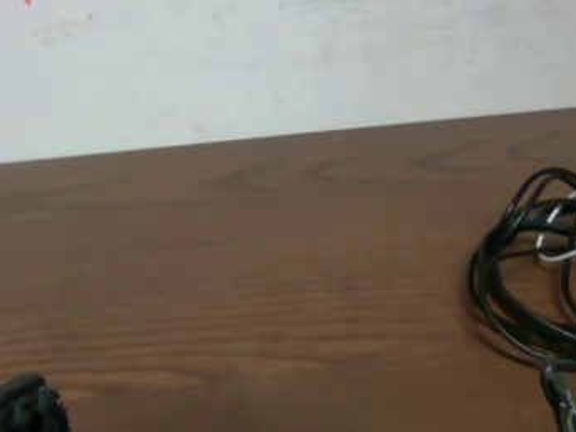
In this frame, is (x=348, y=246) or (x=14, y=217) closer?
(x=348, y=246)

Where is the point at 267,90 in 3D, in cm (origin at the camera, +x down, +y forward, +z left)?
(-13.5, 59.1, 2.1)

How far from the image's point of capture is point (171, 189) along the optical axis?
0.527 meters

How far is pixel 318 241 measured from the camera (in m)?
0.432

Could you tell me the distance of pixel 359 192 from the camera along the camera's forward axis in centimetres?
49.0

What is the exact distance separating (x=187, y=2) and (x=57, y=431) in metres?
0.510

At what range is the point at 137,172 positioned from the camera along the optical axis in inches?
22.26

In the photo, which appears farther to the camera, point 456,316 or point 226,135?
point 226,135

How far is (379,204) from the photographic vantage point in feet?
1.540

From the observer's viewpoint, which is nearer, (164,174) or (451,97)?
(164,174)

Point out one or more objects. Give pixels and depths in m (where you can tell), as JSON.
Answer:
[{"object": "white wall", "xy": [286, 17], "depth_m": 0.553}, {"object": "black cable", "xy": [493, 299]}]

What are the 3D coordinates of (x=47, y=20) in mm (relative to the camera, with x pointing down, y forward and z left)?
(-190, 540, 232)

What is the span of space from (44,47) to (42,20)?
0.026 m

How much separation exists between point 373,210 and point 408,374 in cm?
18.2

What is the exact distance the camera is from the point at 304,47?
22.41 inches

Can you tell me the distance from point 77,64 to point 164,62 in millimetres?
86

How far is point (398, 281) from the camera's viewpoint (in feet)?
1.246

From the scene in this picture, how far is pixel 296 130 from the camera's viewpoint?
61.7cm
